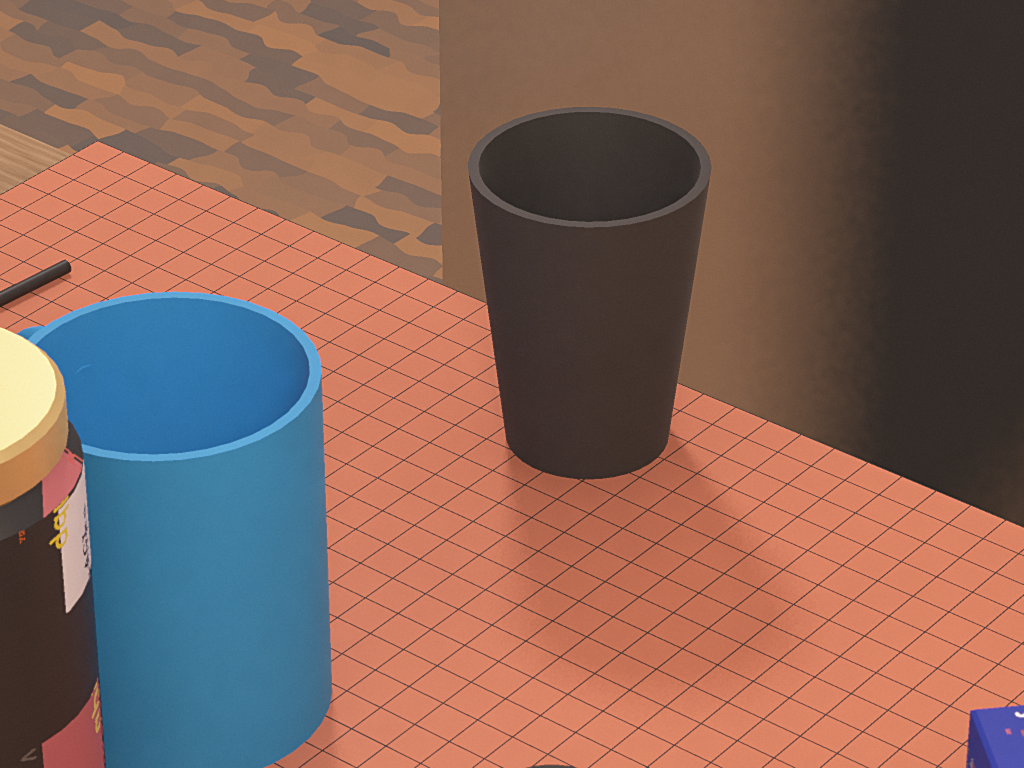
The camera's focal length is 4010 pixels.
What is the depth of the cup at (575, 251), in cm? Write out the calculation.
Real span ≈ 10.6 cm
Endpoints: (541, 470), (599, 107)
Apparent span = √((599 − 541)² + (470 − 107)²) = 368 px
Distance = focal length × real span / apparent span = 4010 × 10.6 / 368 = 115.5 cm
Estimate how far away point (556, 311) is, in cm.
112.1
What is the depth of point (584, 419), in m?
1.14
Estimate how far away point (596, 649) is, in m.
1.09
